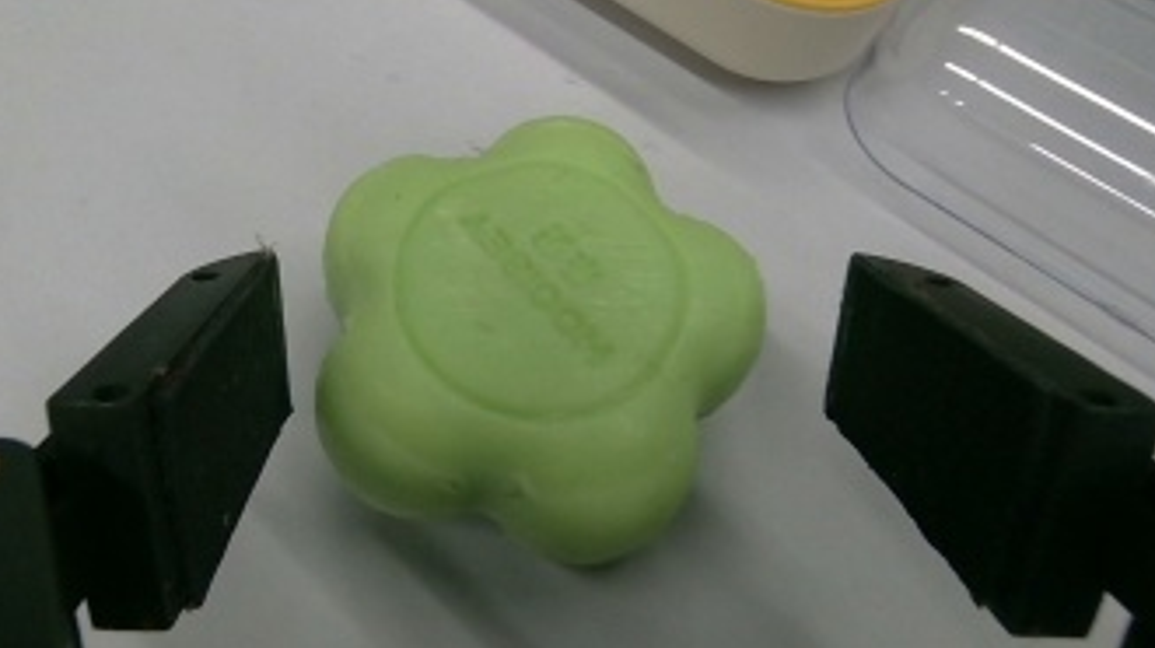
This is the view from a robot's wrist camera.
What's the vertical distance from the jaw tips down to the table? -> 22 millimetres
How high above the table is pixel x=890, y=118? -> 0 millimetres
